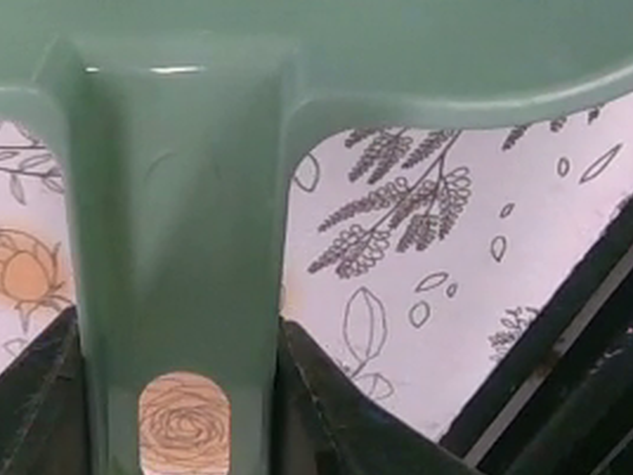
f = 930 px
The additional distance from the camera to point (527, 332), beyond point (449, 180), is 1 inch.
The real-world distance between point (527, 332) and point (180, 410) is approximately 4 inches.
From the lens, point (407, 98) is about 4 inches away.
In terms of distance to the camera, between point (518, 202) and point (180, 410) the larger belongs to point (518, 202).
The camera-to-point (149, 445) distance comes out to 5 inches.
